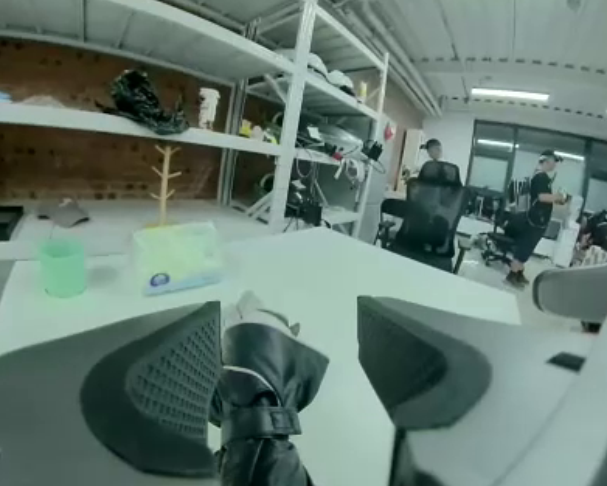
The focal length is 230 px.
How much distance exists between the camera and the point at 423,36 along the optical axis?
2.193 m

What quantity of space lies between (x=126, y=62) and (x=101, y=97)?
0.239 m

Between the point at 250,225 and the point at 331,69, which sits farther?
the point at 331,69

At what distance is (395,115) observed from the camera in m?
3.495

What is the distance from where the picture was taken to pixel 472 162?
4.404 m

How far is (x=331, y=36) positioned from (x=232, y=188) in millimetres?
1292

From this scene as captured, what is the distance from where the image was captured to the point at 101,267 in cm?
31.6

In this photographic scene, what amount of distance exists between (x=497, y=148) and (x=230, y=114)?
5491 mm

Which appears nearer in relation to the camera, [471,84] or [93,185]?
[93,185]

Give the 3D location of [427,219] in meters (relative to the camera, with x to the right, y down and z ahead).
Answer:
(0.997, -0.155, 1.792)

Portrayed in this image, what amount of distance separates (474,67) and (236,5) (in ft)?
11.617

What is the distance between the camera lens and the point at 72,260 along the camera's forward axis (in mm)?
230

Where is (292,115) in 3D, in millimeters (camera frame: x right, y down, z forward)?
(-50, -641, 1071)

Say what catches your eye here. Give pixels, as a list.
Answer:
- umbrella [258, 444]

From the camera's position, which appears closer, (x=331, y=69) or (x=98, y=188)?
(x=98, y=188)

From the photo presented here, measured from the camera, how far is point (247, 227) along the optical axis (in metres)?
1.199

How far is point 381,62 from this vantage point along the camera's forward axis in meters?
1.496

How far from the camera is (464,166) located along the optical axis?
4.381 meters
